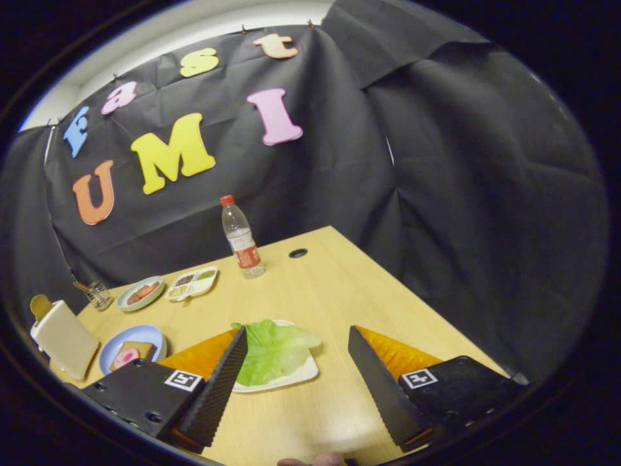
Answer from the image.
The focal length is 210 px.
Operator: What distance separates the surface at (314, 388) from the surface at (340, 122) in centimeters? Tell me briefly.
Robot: Estimated: 95.8cm.
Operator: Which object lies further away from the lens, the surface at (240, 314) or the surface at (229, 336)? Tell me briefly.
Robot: Farther: the surface at (240, 314)
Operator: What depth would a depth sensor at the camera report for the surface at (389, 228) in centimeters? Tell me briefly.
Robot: Close to 93.5cm.
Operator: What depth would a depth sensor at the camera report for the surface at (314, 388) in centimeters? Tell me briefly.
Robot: Maybe 16.6cm.
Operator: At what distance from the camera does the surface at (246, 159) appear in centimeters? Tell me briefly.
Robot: Roughly 75.4cm from the viewpoint.
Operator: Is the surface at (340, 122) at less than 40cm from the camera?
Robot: No.
